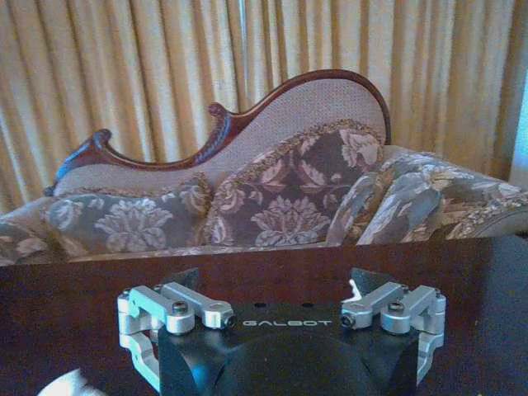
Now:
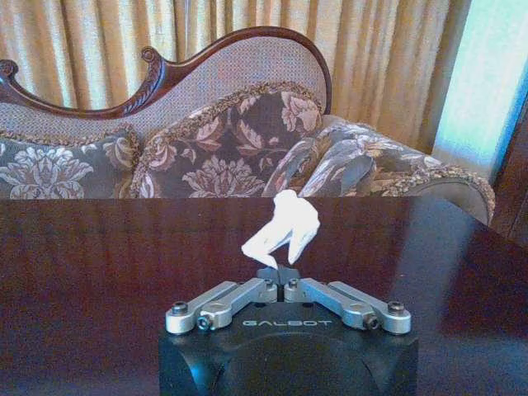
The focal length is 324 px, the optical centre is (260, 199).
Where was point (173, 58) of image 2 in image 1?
[236, 110]
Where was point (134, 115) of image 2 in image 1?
[205, 164]
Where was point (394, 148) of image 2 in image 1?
[464, 177]
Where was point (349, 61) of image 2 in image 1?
[406, 88]
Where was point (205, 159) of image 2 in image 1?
[270, 200]
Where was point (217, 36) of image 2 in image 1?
[274, 85]
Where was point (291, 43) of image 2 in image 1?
[345, 82]
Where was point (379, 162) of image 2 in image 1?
[447, 194]
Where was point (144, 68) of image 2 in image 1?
[211, 121]
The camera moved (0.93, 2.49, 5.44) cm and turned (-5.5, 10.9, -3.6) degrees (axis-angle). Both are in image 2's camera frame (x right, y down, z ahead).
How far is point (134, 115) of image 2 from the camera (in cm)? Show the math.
In image 1: (205, 164)
Lens distortion: small
Without the rotation = (205, 164) rotated by (5.5, -10.9, 3.6) degrees = (141, 124)
Shift in y = 124 - 115 = 9 px, too small to triangulate
Depth ≈ 139.8 cm
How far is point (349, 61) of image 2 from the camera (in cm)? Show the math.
In image 1: (406, 88)
Lens distortion: small
Without the rotation = (406, 88) rotated by (5.5, -10.9, 3.6) degrees = (348, 68)
Shift in y = 68 - 61 = 7 px, too small to triangulate
Depth ≈ 201.0 cm
